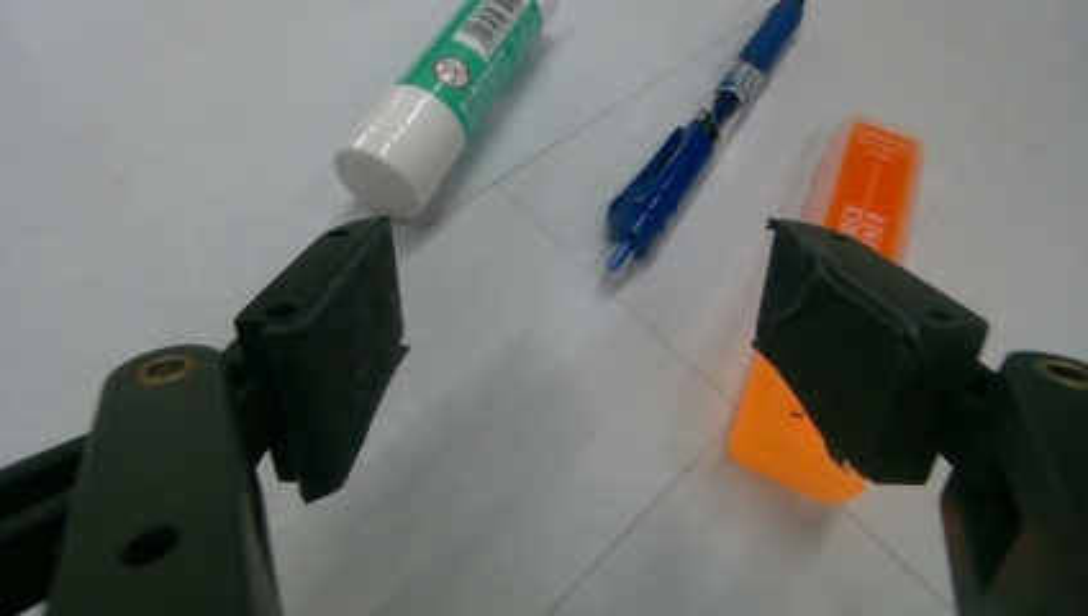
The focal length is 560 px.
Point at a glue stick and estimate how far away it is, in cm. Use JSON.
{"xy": [399, 157], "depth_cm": 13.8}
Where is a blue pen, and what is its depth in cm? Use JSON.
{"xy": [645, 206], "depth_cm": 15.0}
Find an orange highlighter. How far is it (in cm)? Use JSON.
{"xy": [863, 191], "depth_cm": 14.8}
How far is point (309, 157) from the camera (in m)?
0.17
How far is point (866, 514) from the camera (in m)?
0.12
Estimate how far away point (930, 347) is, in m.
0.07
